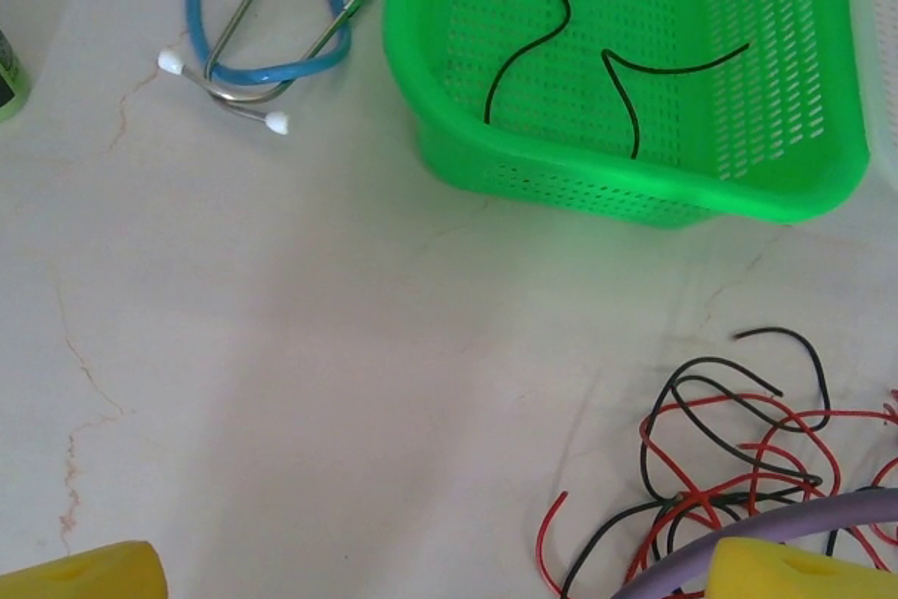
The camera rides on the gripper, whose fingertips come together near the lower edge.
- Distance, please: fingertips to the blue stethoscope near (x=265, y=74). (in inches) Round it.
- Approx. 12 inches.
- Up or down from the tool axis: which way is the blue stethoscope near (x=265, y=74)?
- Up.
